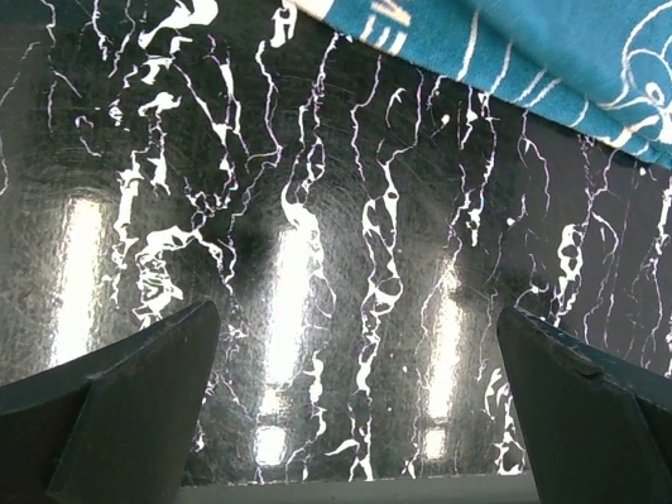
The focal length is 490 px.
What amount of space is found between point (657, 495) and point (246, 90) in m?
0.282

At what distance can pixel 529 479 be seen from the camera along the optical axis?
387mm

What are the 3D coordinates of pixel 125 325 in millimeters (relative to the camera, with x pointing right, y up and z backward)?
(-121, -42, -290)

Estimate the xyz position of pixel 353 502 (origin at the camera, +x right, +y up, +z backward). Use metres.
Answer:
(0.012, -0.176, -0.343)

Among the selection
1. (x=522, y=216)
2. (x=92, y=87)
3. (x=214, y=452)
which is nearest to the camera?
(x=92, y=87)

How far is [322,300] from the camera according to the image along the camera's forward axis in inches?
12.69

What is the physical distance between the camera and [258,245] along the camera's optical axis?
30.7 centimetres

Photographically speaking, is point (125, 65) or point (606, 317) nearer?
point (125, 65)

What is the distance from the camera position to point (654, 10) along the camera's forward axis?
34.7cm

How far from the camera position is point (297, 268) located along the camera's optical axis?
1.035ft

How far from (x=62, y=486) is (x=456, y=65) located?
31.6 centimetres

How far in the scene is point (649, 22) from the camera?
1.140 feet

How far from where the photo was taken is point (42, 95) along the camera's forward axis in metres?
0.267

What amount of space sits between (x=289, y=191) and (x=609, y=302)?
28.0 cm

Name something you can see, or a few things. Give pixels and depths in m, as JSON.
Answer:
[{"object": "patterned towel", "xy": [527, 22], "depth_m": 0.313}]

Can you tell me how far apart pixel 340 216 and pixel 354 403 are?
0.419 ft

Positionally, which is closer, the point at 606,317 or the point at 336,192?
the point at 336,192

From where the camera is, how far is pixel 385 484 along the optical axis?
34.9 cm
